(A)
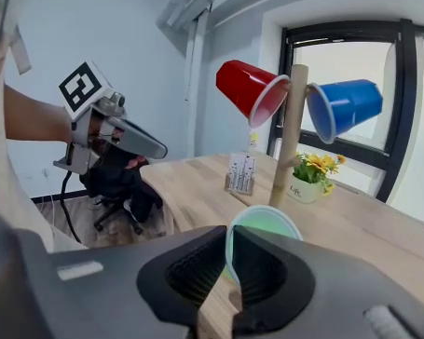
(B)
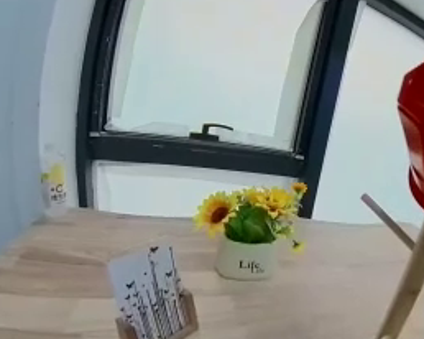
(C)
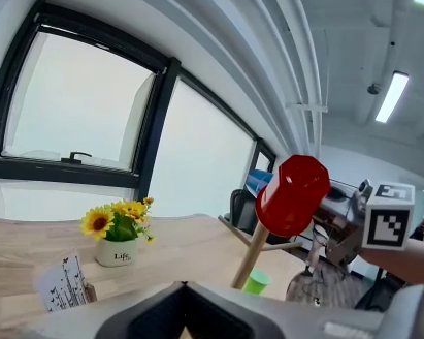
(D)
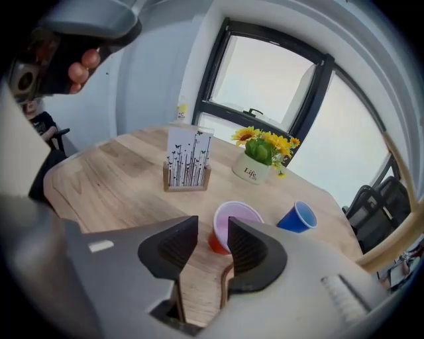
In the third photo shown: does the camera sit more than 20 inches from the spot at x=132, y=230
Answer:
Nope.
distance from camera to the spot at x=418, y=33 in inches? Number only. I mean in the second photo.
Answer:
37.4
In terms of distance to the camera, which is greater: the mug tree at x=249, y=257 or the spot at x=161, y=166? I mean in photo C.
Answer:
spot at x=161, y=166
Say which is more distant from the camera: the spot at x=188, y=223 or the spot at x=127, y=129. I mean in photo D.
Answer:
spot at x=127, y=129
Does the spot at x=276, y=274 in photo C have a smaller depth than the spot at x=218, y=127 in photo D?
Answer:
Yep.
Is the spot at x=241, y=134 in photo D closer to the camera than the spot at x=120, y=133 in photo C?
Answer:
Yep.
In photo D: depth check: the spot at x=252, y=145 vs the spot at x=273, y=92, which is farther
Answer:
spot at x=273, y=92
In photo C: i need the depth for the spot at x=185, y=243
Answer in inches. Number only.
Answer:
23.3
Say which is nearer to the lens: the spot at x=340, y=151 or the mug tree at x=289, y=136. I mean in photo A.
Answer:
mug tree at x=289, y=136
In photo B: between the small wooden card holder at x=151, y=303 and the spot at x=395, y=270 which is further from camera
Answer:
spot at x=395, y=270
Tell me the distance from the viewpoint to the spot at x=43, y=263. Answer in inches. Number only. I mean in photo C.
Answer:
7.7
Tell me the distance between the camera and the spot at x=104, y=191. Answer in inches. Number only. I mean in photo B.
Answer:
42.1
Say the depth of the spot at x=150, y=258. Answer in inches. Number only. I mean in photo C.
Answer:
16.1
